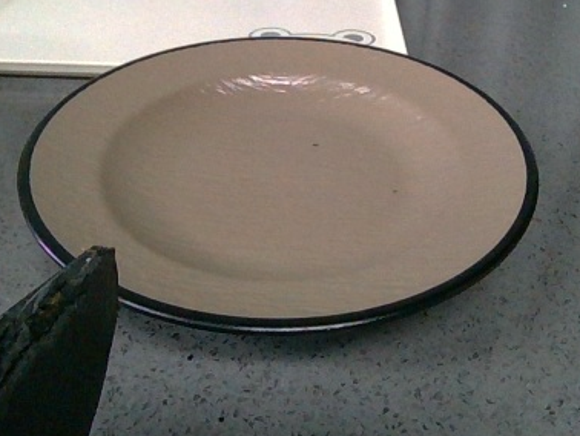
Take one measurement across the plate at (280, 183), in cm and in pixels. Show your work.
Actual span ≈ 20.6 cm
Opposite edges: (19, 184), (536, 184)
Apparent span = 536 − 19 = 517 px
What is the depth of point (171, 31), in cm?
51.7
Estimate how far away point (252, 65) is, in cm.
35.9
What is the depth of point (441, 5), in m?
0.588
